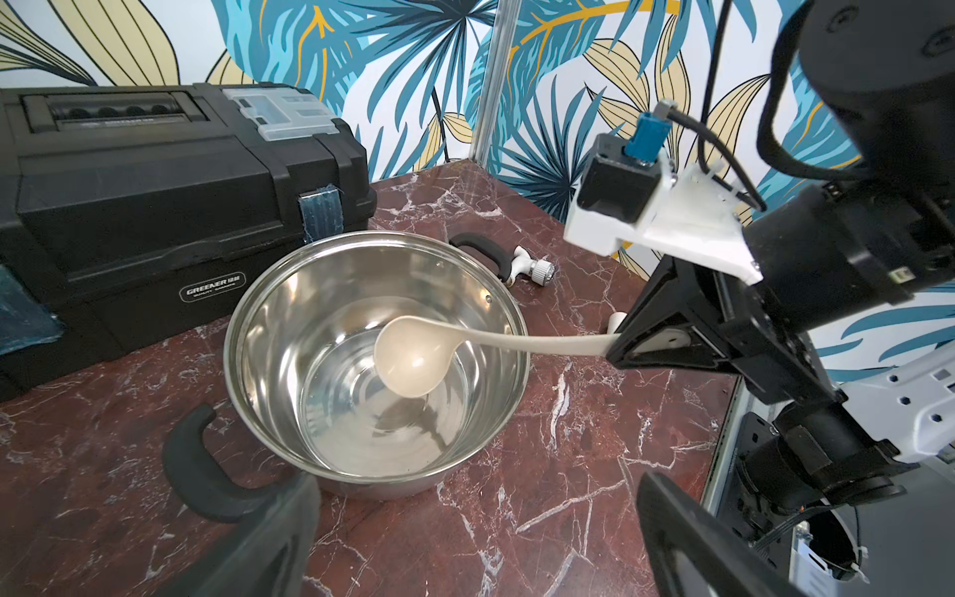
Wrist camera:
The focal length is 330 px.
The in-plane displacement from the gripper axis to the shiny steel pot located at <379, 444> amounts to 4.0 inches to the left and 7.8 inches down.
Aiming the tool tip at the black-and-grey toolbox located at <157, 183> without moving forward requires 10.7 inches to the left and 1.6 inches up.
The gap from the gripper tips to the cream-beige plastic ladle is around 10.0 inches.
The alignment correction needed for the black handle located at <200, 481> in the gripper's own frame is 6.3 inches to the left and 3.5 inches down.
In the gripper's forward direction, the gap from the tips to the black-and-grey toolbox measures 9.2 inches.
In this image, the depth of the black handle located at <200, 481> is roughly 7.6 inches.
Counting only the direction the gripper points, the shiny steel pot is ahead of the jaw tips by 7.2 inches.
